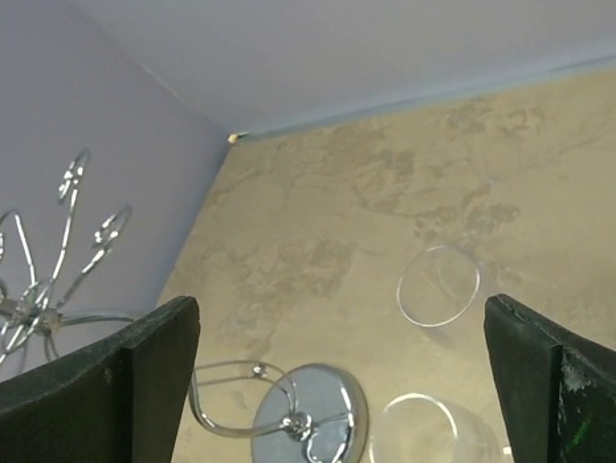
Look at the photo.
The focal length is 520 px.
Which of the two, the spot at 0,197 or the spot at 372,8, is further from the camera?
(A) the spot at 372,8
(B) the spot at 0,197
B
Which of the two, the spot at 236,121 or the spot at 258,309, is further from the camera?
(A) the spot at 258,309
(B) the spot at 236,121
B
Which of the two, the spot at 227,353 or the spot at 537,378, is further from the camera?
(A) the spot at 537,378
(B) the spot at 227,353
B
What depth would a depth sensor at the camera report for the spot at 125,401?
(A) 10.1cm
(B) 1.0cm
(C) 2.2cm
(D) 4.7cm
A
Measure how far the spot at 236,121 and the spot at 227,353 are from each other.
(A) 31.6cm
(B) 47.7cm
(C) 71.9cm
B
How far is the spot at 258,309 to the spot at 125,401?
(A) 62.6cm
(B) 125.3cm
A
